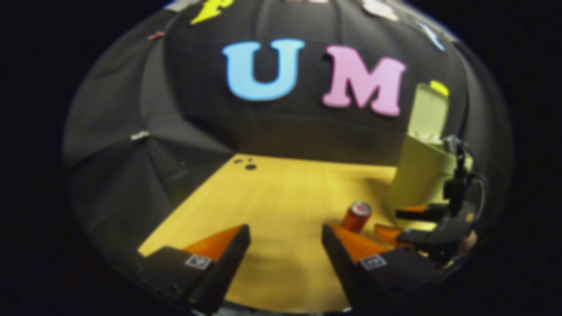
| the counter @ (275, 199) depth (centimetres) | 48.4 |
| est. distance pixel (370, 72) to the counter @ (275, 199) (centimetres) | 67.3 |
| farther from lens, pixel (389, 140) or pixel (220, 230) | pixel (389, 140) |
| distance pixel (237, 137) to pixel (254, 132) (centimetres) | 8.9 |
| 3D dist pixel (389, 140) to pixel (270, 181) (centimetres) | 58.4 |
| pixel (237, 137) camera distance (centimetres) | 69.8 |
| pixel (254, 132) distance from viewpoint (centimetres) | 67.4 |
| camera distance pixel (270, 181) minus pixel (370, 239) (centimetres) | 28.2 |
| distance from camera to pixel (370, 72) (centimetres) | 44.3 |
